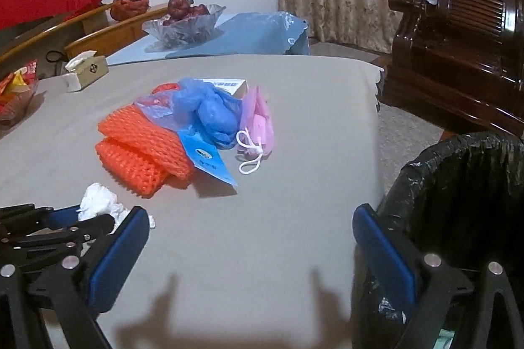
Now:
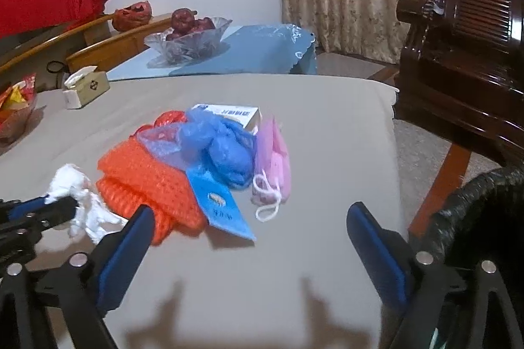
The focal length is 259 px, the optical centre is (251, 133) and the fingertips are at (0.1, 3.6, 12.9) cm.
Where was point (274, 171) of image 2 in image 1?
[257, 132]
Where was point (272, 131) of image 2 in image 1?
[255, 96]
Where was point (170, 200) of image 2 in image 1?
[162, 153]
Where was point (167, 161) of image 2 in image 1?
[161, 124]
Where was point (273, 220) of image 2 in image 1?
[255, 174]
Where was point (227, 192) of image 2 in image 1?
[215, 151]
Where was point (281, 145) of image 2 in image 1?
[264, 110]
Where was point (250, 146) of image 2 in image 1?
[236, 110]
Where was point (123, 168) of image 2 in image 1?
[120, 128]
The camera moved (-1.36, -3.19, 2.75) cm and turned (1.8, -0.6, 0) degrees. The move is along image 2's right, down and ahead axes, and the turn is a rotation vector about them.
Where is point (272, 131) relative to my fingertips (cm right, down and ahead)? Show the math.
Same point in image 1: (255, 96)
Lens distortion: small
Corrected for the turn = (255, 96) rotated by (-1.8, 0.6, 0) degrees = (258, 104)
Parallax in y = 104 - 131 = -27 px
Pixels from centre = 104 - 133 = -29 px
Depth = (focal length * move down - pixels from centre * move ahead) / parallax = (259 * (-3.19) - (-29) * 2.75) / (-27) = (-826.21 - (-79.75)) / (-27) = -746.46 / (-27) = 27.6 cm
Right of the camera = (x - centre x) * depth / focal length = (272 - 251) * 27.6 / 259 = 2.2 cm
Down from the camera = (y - centre y) * depth / focal length = (131 - 133) * 27.6 / 259 = -0.2 cm
From the fingertips = (right, down, depth) - fingertips = (2.2, -0.2, 27.6) - (0.1, 3.6, 12.9) = (2.1, -3.8, 14.7) cm
Between the fingers? no
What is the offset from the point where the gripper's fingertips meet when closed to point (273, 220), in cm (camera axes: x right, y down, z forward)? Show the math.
Same point in image 1: (255, 174)
Lens distortion: too large to triangulate
Depth by eye ~ 22.8 cm
Right of the camera ~ 2.1 cm
Down from the camera ~ 8.0 cm
From the fingertips = (right, down, depth) - fingertips = (2.1, 8.0, 22.8) - (0.1, 3.6, 12.9) = (2.0, 4.4, 9.9) cm
Between the fingers? no
